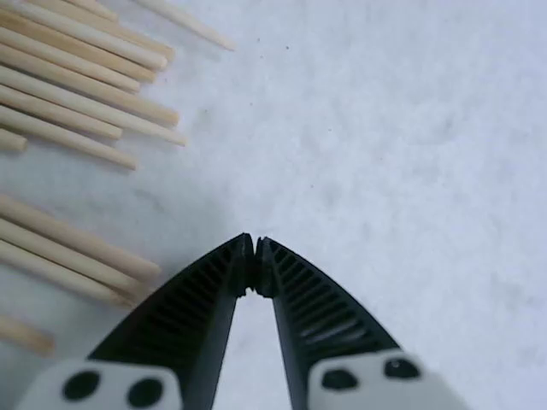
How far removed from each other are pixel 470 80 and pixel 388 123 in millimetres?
58

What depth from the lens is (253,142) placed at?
0.555 feet

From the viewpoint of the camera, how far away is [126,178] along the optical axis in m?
0.152

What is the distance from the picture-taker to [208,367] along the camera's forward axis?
3.72 inches

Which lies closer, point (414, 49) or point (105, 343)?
point (105, 343)

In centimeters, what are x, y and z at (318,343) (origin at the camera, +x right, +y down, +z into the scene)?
(0.8, 3.2, 8.8)

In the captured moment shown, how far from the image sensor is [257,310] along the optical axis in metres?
0.158

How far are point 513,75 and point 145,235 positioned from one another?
213 mm

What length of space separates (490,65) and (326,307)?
0.609ft

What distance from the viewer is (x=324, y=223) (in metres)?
0.174

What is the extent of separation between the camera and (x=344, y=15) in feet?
0.624

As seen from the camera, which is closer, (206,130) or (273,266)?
(273,266)

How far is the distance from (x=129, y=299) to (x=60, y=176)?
53 millimetres

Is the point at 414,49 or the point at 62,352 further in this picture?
the point at 414,49

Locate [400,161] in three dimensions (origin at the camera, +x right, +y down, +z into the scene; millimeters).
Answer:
(58, -22, 189)

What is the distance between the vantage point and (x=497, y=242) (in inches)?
7.81

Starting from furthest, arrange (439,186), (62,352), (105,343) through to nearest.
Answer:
(439,186), (62,352), (105,343)

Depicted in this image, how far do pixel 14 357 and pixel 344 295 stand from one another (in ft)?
0.387

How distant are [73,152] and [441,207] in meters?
0.166

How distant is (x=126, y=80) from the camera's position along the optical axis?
0.154 meters

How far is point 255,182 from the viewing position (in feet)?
0.548

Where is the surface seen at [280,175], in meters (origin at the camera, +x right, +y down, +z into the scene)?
(0.000, -0.013, 0.171)

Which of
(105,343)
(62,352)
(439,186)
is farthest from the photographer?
(439,186)
